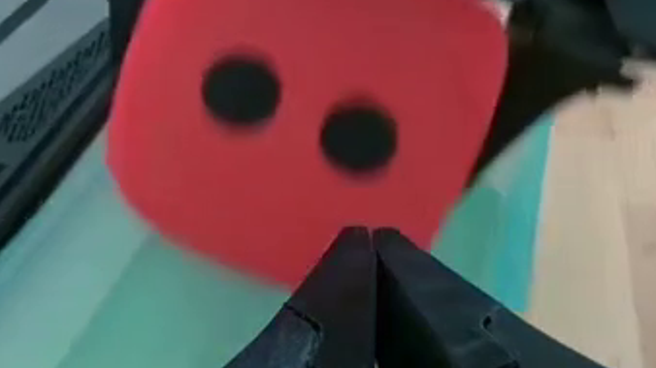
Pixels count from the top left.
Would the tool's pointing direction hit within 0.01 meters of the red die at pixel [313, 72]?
No
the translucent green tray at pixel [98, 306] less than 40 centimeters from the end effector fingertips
Yes
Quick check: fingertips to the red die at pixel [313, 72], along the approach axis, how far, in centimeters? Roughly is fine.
Estimated 3 centimeters.
